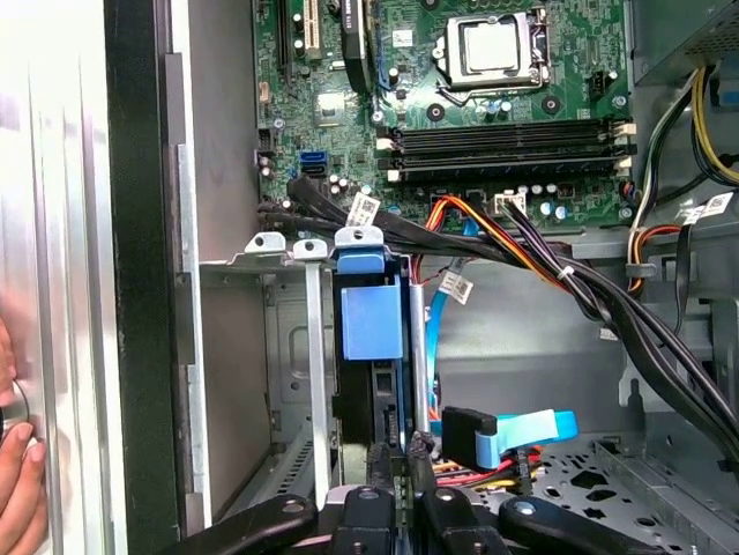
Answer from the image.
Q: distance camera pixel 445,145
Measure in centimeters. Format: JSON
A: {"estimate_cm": 29.3}
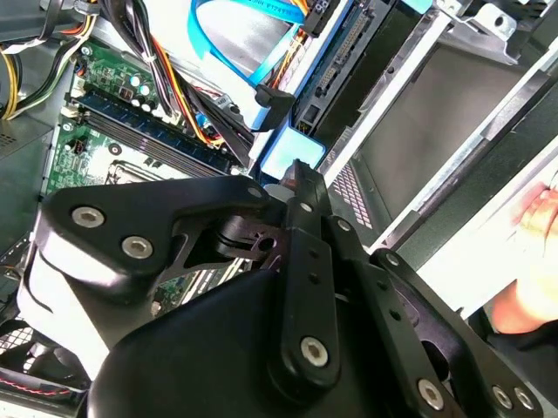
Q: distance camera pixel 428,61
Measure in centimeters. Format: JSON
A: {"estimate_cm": 26.7}
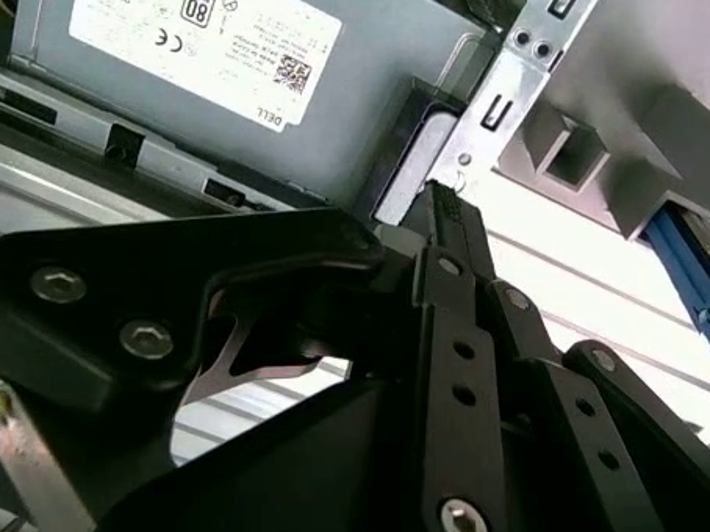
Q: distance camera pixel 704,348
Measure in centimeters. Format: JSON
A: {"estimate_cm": 43.3}
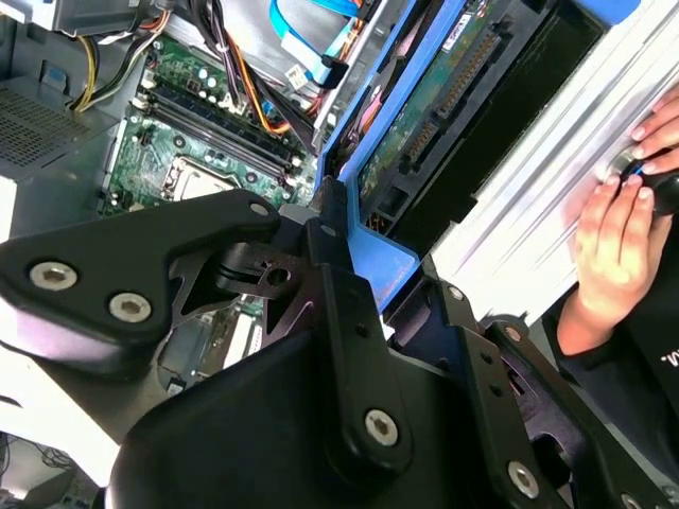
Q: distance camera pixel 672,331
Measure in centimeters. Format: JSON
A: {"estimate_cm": 50.0}
